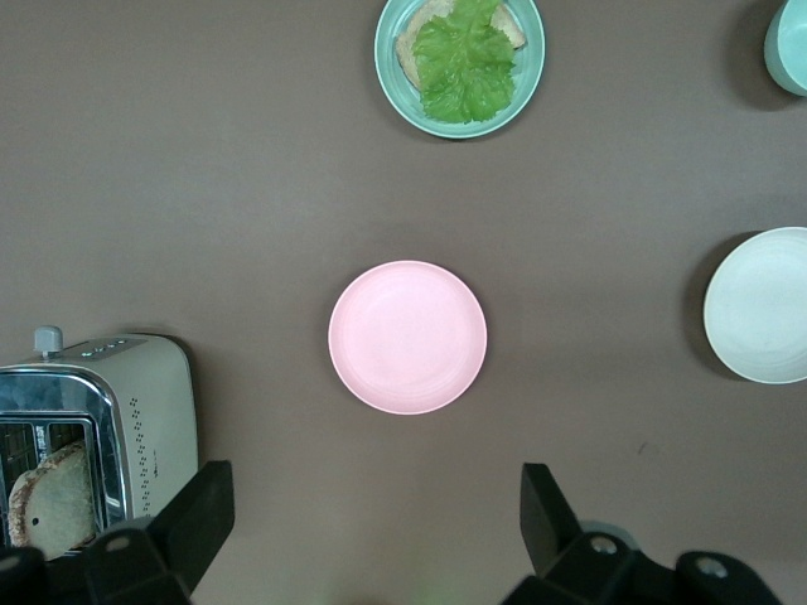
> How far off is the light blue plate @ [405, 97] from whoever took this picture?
0.584m
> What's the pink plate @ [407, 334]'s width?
0.199m
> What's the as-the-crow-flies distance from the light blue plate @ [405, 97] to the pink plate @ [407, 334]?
0.292m
